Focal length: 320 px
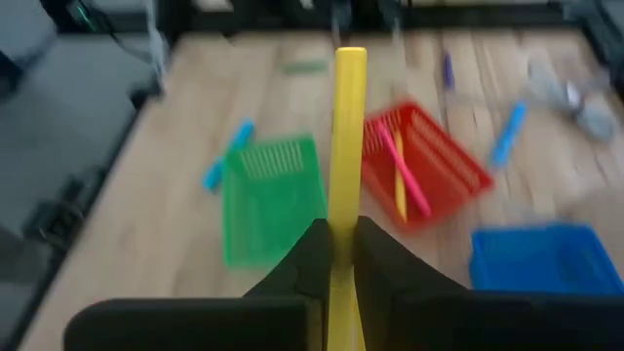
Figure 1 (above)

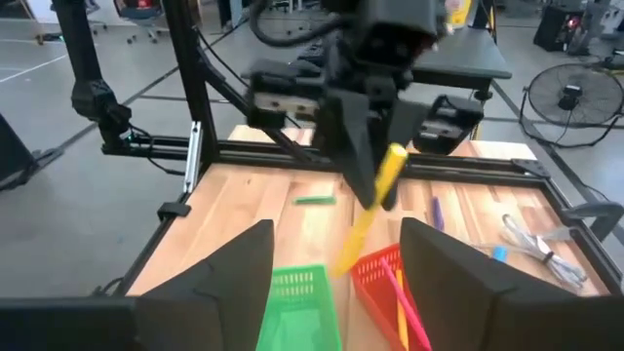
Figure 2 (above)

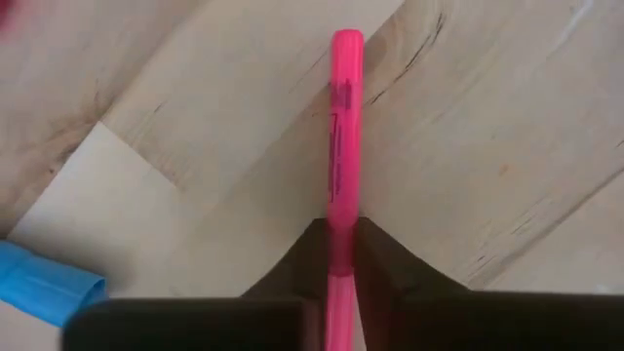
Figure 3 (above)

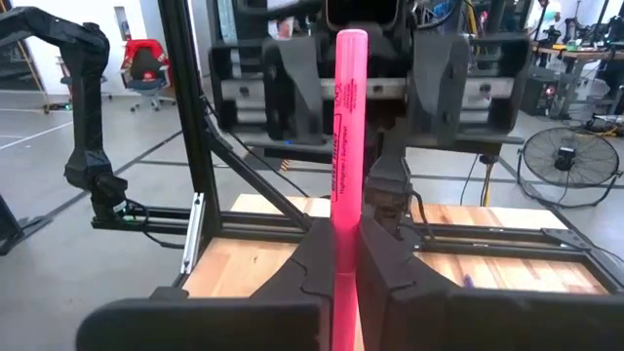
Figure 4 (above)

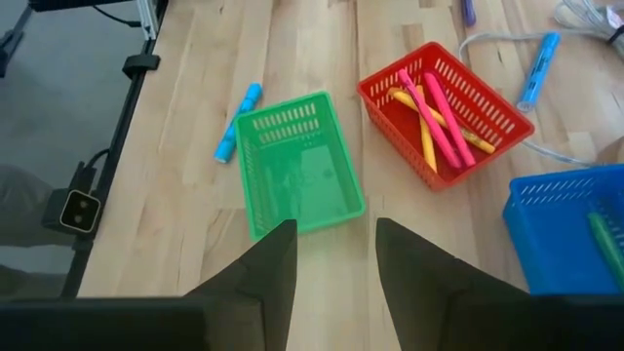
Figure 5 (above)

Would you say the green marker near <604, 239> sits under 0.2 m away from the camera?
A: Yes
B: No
B
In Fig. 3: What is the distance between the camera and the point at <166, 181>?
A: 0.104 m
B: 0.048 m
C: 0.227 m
A
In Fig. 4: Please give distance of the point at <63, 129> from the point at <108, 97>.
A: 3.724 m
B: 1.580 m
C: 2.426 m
B
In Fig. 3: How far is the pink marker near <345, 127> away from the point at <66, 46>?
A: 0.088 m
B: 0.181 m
A
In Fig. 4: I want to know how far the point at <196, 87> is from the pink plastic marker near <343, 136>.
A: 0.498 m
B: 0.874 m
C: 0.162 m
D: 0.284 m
A
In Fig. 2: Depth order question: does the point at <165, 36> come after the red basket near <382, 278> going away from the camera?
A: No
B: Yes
B
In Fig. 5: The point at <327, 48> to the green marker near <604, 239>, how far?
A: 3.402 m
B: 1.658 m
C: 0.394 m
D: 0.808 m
C
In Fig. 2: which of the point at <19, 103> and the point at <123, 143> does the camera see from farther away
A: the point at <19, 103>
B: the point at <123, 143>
A
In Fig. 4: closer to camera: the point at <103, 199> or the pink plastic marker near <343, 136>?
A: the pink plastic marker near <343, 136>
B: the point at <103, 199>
A
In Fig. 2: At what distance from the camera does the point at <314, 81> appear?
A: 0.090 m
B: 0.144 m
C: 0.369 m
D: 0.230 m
D
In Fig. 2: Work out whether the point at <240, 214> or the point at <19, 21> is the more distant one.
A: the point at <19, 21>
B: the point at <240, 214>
A
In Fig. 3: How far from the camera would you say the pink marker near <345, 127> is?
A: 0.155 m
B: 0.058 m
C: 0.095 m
C
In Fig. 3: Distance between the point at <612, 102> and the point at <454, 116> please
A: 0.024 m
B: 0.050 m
B
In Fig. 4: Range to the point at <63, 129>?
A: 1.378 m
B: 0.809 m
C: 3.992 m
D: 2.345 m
C
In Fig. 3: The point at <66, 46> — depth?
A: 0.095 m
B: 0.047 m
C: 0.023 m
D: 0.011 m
A
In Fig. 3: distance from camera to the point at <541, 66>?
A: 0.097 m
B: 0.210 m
A
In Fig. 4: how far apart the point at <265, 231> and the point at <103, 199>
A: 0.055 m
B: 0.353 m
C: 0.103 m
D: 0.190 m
B
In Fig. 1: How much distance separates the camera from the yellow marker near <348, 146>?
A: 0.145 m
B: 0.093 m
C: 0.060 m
B
